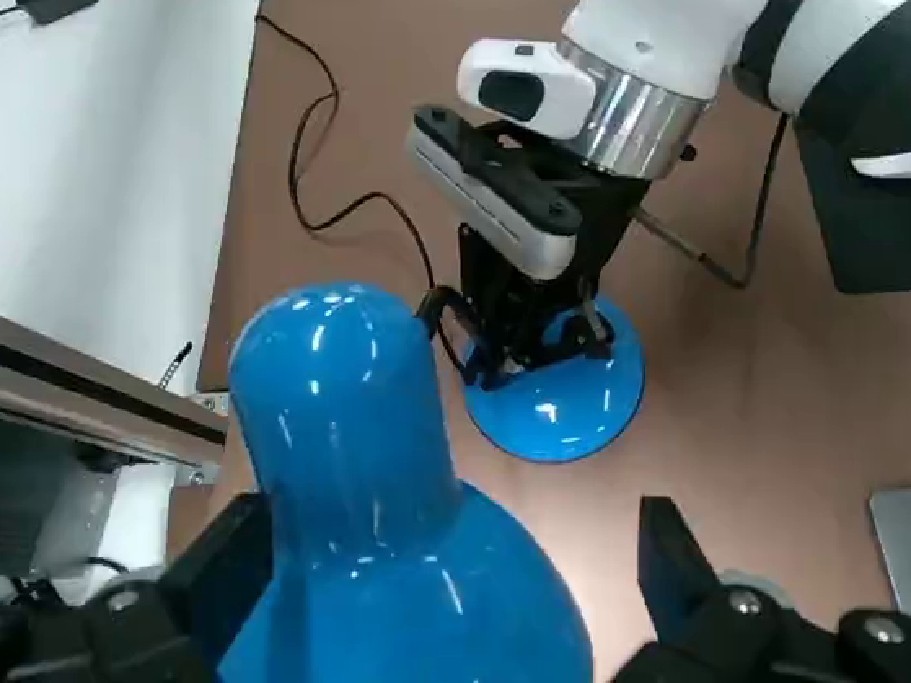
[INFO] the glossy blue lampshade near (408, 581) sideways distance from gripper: 0.012 m left
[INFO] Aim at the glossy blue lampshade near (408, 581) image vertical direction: down
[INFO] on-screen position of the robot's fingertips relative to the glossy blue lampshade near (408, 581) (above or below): above
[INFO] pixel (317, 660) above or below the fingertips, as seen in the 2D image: below
